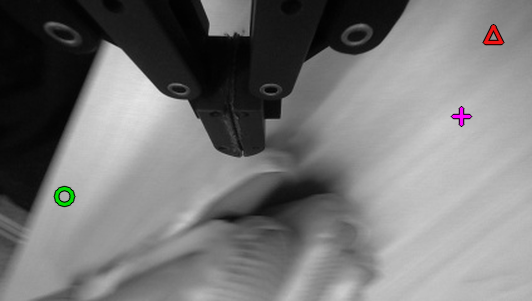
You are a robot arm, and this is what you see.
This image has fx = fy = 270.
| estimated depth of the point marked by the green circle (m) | 0.16 |
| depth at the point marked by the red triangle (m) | 0.11 |
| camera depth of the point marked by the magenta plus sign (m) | 0.13 |
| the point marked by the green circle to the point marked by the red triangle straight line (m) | 0.24 |
